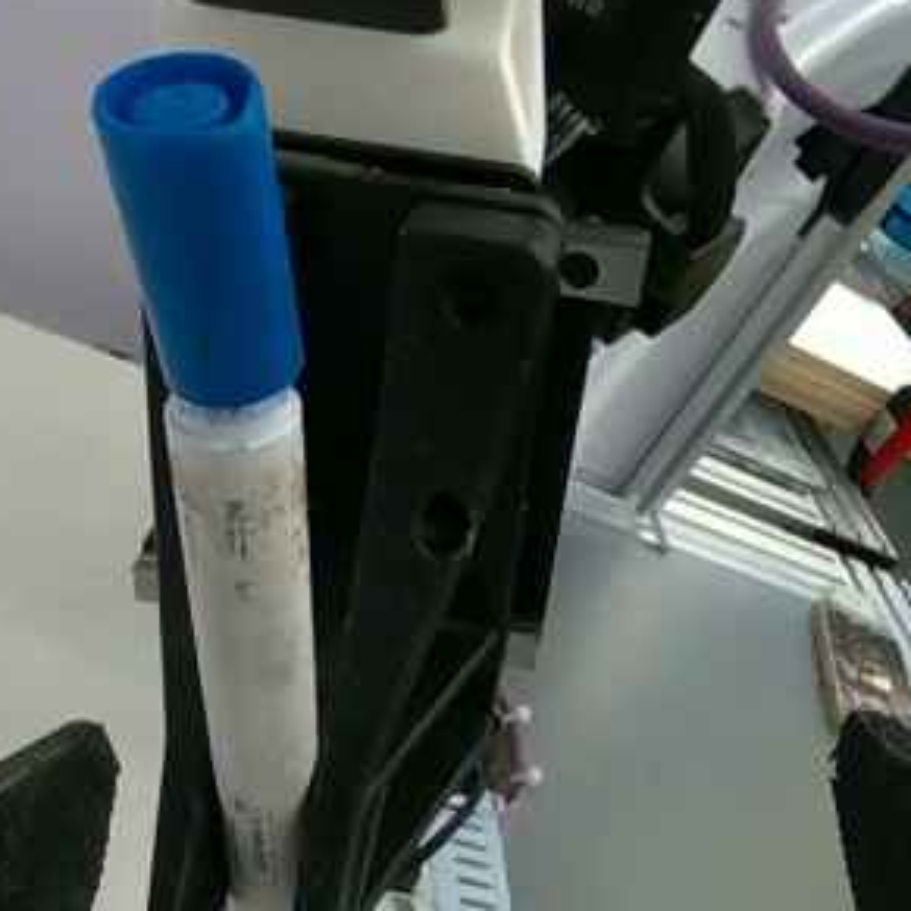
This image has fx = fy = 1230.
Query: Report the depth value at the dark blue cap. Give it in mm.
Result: 109mm
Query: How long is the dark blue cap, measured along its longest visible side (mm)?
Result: 33mm
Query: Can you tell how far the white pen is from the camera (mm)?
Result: 145mm
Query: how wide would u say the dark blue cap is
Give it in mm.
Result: 15mm
